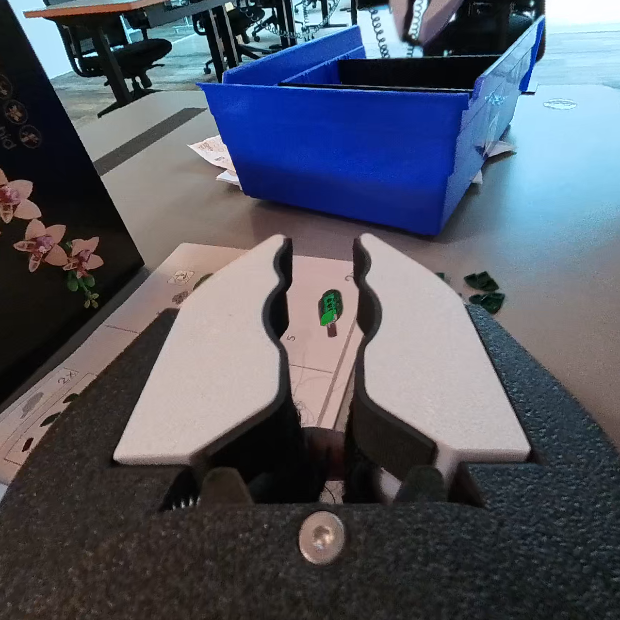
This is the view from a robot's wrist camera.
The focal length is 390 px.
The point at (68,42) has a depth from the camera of 231 cm.
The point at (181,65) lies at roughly 375 cm from the camera.
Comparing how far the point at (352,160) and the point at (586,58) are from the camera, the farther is the point at (586,58).
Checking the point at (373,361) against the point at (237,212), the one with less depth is the point at (373,361).
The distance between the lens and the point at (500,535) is 5 cm.
